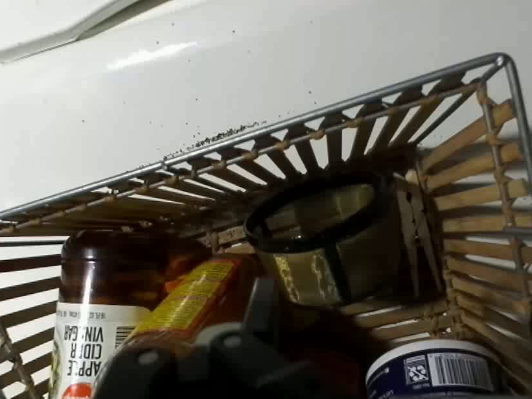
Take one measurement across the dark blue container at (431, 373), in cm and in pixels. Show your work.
Actual span ≈ 7.6 cm
Opposite edges: (367, 374), (498, 363)
Span in the image = √((498 - 367)² + (374 - 363)²) = 131 px
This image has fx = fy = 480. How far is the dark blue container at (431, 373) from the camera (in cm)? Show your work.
Depth = focal length · actual span / span in the image = 480 · 7.6 / 131 = 27.8 cm
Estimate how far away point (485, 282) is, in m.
0.295
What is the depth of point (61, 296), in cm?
29.7
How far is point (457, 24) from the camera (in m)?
0.296
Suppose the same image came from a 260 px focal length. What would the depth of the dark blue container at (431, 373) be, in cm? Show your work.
Depth = focal length · actual span / span in the image = 260 · 7.6 / 131 = 15.1 cm
